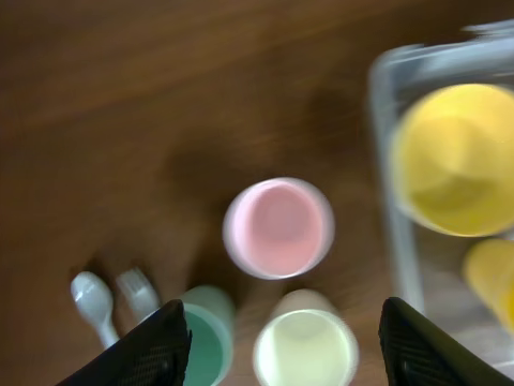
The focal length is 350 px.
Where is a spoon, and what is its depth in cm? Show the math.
Position in the image: (92, 298)
Endpoints: (82, 317), (112, 298)
Apparent size = sqrt((112 - 82)^2 + (317 - 298)^2) = 36 px
Real size ≈ 3.6 cm
Depth = focal length * real size / apparent size = 350 * 3.6 / 36 = 35.0 cm
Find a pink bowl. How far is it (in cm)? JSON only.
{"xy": [278, 226], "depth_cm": 34.4}
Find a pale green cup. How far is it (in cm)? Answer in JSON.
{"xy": [209, 307], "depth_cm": 28.6}
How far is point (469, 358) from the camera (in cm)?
6.2
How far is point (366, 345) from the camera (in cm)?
35.5
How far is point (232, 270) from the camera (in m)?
0.358
